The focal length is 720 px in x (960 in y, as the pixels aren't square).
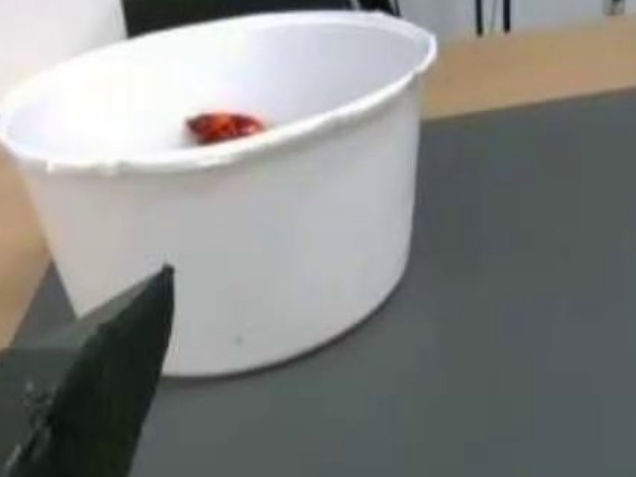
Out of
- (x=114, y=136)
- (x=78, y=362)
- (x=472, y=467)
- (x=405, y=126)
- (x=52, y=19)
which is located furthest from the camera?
(x=52, y=19)

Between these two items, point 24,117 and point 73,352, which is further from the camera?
point 24,117

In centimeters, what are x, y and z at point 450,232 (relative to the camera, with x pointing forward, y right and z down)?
(43.5, 8.2, -0.3)

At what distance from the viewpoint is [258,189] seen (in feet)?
0.989

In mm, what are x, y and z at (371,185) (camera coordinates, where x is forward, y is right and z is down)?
(334, 25, -18)

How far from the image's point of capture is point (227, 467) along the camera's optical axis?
0.297 metres

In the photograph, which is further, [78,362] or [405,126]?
[405,126]

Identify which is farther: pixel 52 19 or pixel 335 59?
pixel 52 19

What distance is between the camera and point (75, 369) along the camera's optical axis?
0.098m

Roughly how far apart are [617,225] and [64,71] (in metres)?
0.330

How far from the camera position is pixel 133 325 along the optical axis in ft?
0.373

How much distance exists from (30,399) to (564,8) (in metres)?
3.332

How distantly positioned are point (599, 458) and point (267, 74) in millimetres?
298

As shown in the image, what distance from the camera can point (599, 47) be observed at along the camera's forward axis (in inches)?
28.31

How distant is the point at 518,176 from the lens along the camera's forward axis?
0.491 meters

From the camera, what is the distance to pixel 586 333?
13.17 inches

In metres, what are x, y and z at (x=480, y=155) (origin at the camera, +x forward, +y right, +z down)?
(0.529, 0.121, -0.046)

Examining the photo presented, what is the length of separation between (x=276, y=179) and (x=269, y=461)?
0.087 meters

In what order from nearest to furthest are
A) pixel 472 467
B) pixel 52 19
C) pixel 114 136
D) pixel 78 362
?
pixel 78 362, pixel 472 467, pixel 114 136, pixel 52 19

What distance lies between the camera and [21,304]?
0.439 m

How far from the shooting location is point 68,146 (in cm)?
41.9

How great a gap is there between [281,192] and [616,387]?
158 millimetres

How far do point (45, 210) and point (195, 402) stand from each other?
91 mm
